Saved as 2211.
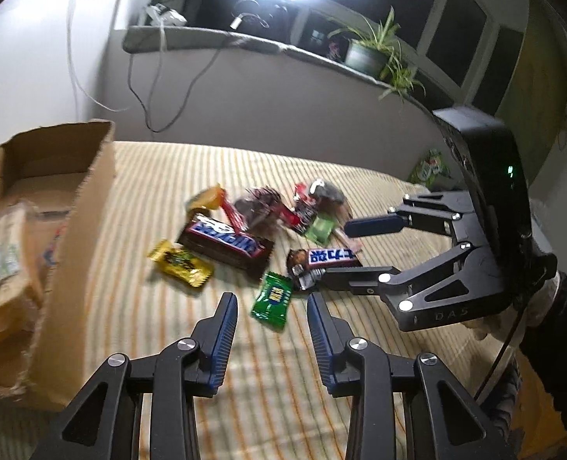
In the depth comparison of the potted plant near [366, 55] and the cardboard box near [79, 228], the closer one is the cardboard box.
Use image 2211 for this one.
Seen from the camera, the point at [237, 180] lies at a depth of 28.1 centimeters.
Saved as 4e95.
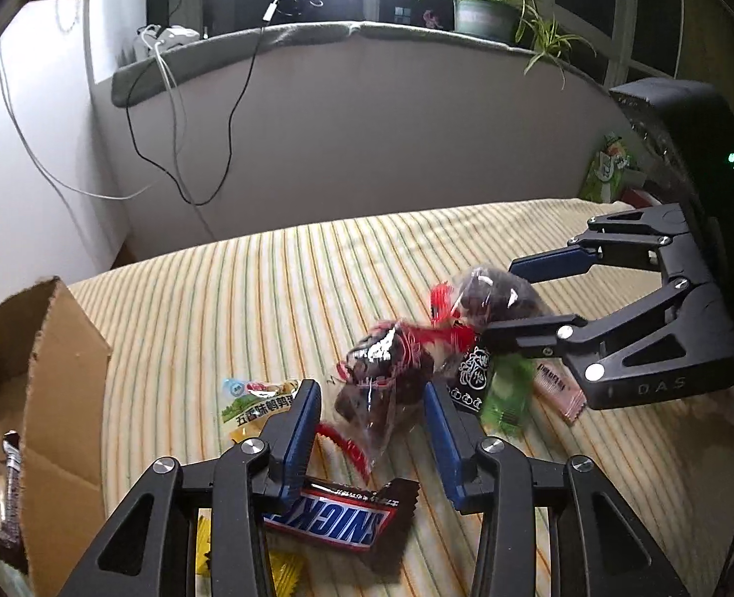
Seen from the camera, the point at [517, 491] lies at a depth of 5.4 centimeters.
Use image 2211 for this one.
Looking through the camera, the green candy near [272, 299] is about 16.9 centimeters away.
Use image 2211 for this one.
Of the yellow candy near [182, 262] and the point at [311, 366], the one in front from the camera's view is the point at [311, 366].
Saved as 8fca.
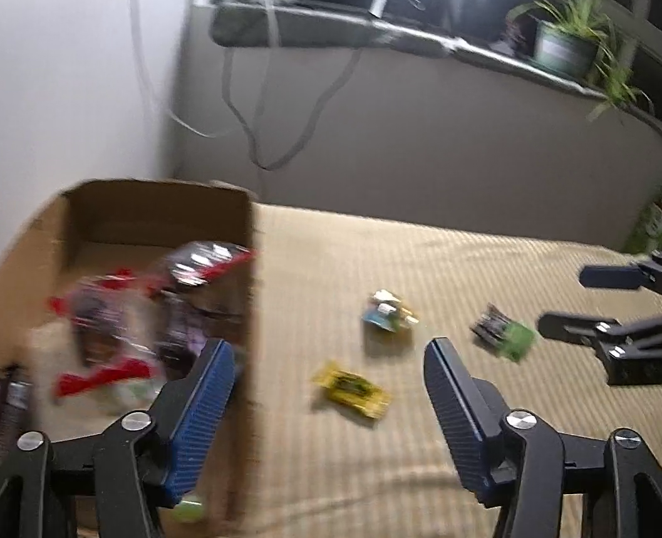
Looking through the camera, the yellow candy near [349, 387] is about 24.0 centimeters away.
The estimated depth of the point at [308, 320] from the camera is 28.9 centimeters.
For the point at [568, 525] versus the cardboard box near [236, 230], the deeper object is the cardboard box near [236, 230].
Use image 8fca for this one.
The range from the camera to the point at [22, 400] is 14.8 centimeters.
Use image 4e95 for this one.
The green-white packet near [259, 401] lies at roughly 11.6 centimeters from the camera.
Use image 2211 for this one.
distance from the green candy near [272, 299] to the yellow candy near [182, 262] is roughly 7.2 centimeters
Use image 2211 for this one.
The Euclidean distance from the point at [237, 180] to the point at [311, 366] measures 21.9 centimeters.
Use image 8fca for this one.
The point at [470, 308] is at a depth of 33.1 centimeters.
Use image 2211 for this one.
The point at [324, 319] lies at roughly 9.2 centimeters from the camera.
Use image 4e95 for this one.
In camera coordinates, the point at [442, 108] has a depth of 50.2 centimeters.
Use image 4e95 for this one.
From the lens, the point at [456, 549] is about 9.2 centimeters away.
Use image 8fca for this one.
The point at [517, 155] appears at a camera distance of 71.9 centimeters.
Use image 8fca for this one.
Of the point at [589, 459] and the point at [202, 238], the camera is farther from the point at [202, 238].
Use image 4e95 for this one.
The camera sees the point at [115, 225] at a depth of 42.5 centimeters.
